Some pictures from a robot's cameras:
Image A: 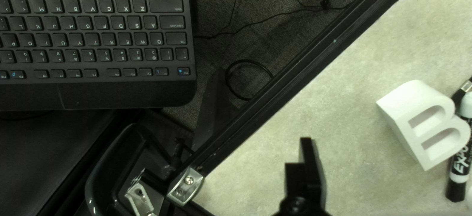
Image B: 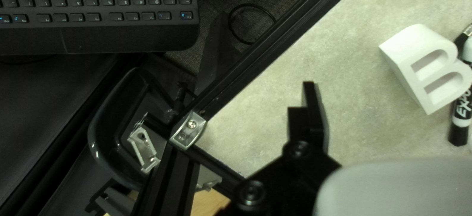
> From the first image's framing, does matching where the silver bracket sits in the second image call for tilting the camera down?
yes
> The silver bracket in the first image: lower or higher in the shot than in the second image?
lower
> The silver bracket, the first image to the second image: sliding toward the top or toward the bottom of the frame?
toward the top
